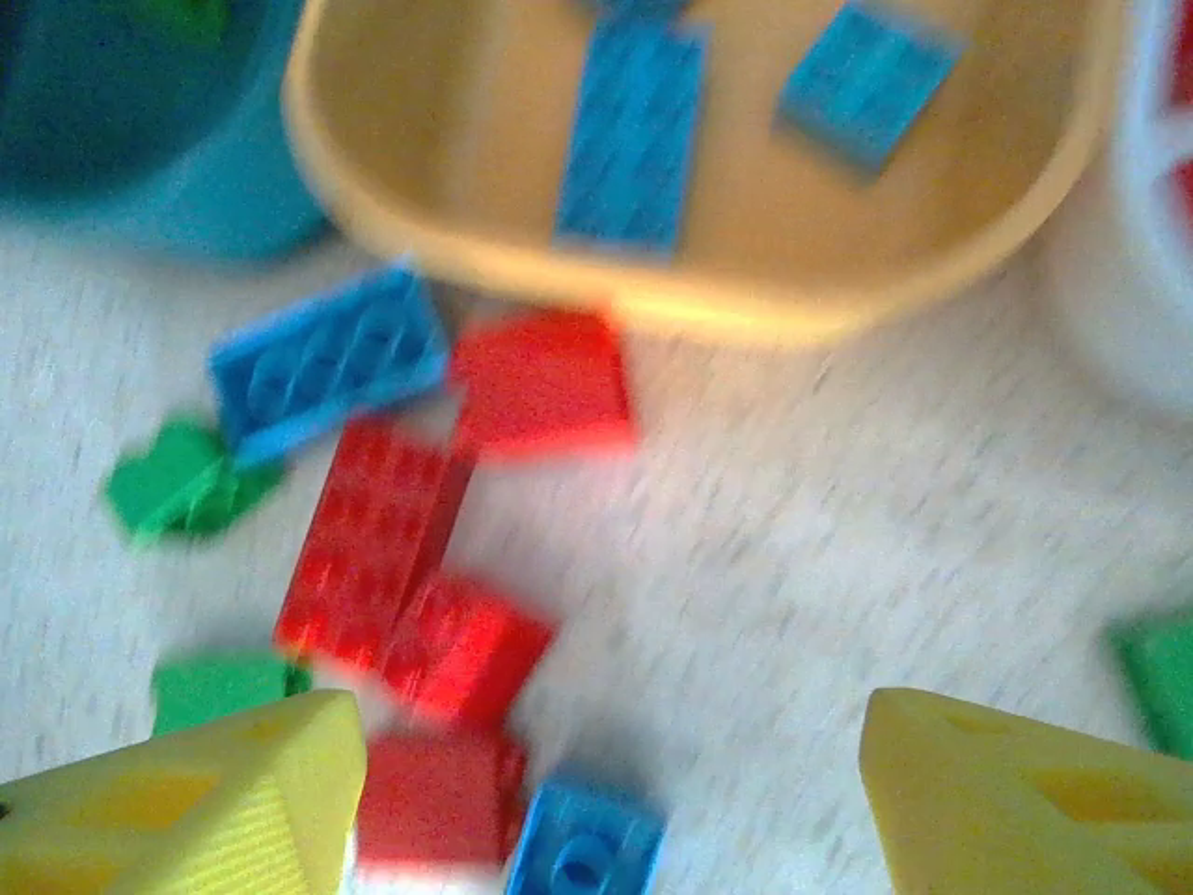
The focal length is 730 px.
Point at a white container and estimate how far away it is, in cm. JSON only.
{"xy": [1121, 237], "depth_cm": 12.9}
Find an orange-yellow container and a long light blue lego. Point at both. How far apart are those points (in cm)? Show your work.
Orange-yellow container: pixel (429, 107), depth: about 20.4 cm
Long light blue lego: pixel (362, 349), depth: about 19.4 cm
Offset across the image: about 7.1 cm
Depth offset = 20.4 - 19.4 = 1.0 cm
Distance = sqrt(offset across the image^2 + depth offset^2) = sqrt(7.1^2 + 1.0^2) = 7.2 cm
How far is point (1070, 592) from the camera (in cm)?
17.9
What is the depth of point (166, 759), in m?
0.072
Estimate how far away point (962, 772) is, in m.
0.069
